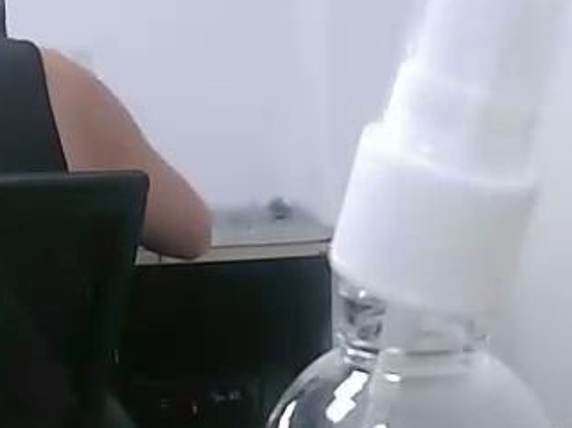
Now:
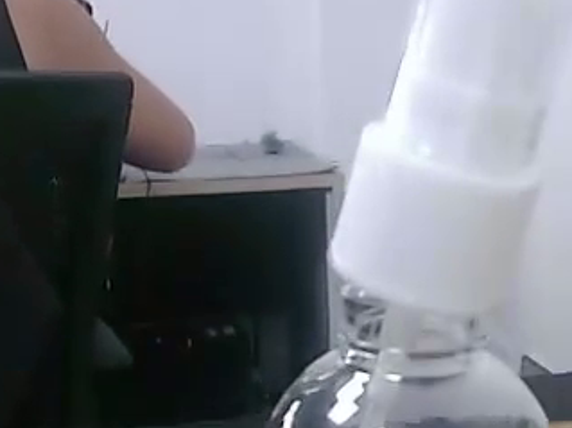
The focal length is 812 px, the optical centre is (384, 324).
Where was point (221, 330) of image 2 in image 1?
[227, 395]
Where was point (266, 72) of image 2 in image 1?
[273, 140]
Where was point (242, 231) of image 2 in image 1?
[249, 296]
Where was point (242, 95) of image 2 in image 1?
[250, 162]
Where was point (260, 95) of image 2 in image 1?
[267, 163]
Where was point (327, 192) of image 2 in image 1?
hidden
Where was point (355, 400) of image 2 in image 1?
moved
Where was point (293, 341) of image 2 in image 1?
hidden
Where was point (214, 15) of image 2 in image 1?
[223, 86]
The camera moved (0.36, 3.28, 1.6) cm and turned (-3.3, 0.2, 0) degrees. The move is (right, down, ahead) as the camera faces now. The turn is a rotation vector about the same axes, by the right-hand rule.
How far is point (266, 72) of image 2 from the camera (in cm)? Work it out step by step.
In image 1: (273, 140)
Lens distortion: small
Without the rotation = (273, 140) rotated by (3.3, -0.2, 0) degrees = (268, 90)
Parallax in y = 90 - 72 = 18 px
Pixels from centre = 90 - 324 = -234 px
Depth = (focal length * move down - pixels from centre * move ahead) / parallax = (812 * 3.28 - (-234) * 1.6) / 18 = (2663.36 - (-374.4)) / 18 = 3037.76 / 18 = 168.8 cm
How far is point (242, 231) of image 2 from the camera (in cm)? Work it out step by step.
In image 1: (249, 296)
Lens distortion: small
Without the rotation = (249, 296) rotated by (3.3, -0.2, 0) degrees = (246, 249)
Parallax in y = 249 - 231 = 18 px
Pixels from centre = 249 - 324 = -75 px
Depth = (focal length * move down - pixels from centre * move ahead) / parallax = (812 * 3.28 - (-75) * 1.6) / 18 = (2663.36 - (-120)) / 18 = 2783.36 / 18 = 154.6 cm
